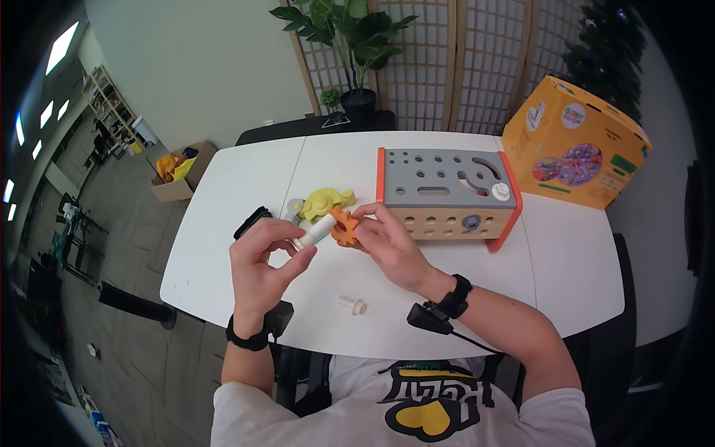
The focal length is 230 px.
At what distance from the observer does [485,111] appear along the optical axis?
110.8 centimetres

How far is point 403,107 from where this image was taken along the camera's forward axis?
47.44 inches

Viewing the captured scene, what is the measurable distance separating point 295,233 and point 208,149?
5.976ft

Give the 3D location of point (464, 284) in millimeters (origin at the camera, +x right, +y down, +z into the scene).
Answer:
(144, 86, 263)

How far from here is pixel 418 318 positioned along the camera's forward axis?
297 millimetres

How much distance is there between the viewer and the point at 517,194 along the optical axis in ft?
1.007

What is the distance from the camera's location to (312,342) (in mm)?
414

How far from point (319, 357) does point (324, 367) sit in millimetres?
36

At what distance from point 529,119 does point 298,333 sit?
0.702 meters

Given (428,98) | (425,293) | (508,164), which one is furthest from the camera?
(428,98)

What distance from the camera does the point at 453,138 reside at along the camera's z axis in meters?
0.619

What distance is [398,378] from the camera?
0.319m

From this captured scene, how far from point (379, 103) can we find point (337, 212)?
3.702 ft

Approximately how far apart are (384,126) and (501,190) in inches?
40.00

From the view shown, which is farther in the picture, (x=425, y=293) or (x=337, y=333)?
(x=337, y=333)

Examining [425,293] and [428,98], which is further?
[428,98]

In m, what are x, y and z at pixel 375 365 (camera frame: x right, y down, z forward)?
(0.044, 0.301, 0.398)

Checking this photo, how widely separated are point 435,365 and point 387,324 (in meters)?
0.135

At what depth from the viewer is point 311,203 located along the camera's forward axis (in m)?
0.514

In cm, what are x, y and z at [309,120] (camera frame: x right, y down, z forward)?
(-28.6, -63.3, 136.6)

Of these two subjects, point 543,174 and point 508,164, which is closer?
point 508,164

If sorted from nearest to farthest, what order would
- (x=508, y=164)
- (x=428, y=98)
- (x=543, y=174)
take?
(x=508, y=164), (x=543, y=174), (x=428, y=98)

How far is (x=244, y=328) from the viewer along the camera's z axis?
0.240 metres
